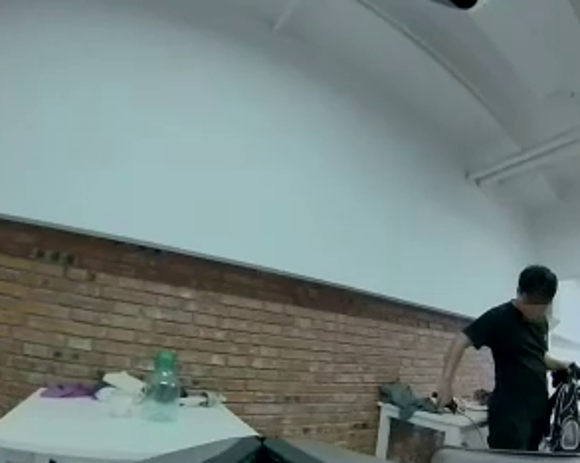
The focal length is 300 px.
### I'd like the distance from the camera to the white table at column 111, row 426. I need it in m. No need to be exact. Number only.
0.69

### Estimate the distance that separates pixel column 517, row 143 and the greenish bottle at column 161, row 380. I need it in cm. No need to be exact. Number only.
352

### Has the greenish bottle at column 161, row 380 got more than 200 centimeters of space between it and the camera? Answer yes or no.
no

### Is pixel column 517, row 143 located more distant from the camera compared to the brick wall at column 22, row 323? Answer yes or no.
yes

